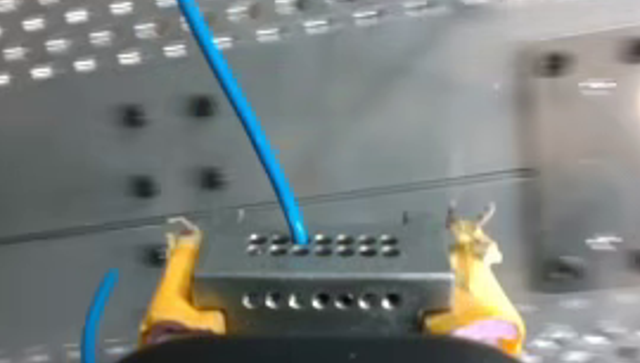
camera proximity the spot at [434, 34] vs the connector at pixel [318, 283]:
The connector at pixel [318, 283]
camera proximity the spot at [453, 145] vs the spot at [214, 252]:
The spot at [214, 252]
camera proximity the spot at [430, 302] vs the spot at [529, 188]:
The spot at [430, 302]
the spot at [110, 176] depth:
310 millimetres
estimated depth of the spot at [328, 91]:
290 millimetres
